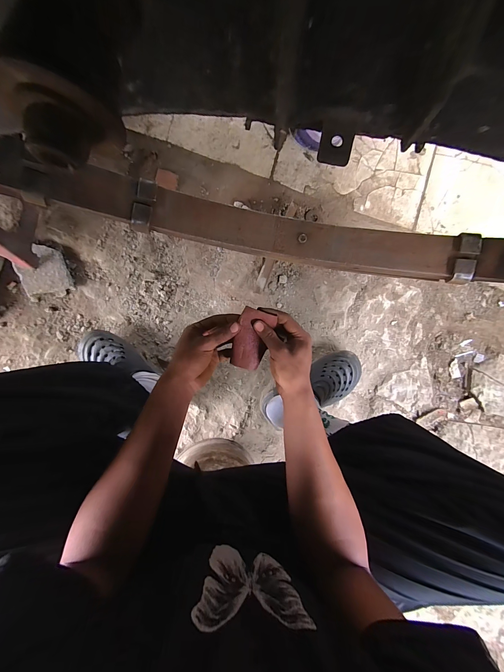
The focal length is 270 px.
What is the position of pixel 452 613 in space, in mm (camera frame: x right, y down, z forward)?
(550, 763, 755)

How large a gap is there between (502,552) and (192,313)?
645mm

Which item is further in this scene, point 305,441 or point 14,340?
point 14,340

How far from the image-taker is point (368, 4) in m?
0.106

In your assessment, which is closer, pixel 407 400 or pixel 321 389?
pixel 321 389

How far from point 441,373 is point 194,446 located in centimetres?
70.7

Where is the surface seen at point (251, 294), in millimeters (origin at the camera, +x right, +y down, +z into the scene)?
(-1, -103, 682)

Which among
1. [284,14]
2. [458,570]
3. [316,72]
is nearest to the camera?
[284,14]

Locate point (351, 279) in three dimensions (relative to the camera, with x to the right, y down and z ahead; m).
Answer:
(0.253, -0.142, 0.696)

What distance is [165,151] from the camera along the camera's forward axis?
2.147ft

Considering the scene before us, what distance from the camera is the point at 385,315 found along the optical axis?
70.9cm

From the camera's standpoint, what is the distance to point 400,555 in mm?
383

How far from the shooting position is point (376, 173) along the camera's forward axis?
2.349ft

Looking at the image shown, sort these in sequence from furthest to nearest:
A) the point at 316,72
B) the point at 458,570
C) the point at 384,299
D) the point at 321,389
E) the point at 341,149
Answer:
the point at 384,299 → the point at 321,389 → the point at 458,570 → the point at 341,149 → the point at 316,72

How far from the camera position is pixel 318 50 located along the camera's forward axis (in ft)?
0.413

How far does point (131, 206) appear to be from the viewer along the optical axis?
1.327ft

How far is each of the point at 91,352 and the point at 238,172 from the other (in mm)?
550

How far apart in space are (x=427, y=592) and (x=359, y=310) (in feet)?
1.741

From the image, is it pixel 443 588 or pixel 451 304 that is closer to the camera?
pixel 443 588

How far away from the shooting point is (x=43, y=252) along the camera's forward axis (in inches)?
24.73

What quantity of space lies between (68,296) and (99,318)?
0.088 meters

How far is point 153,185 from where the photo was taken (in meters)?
0.410

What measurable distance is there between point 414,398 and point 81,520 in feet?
2.497
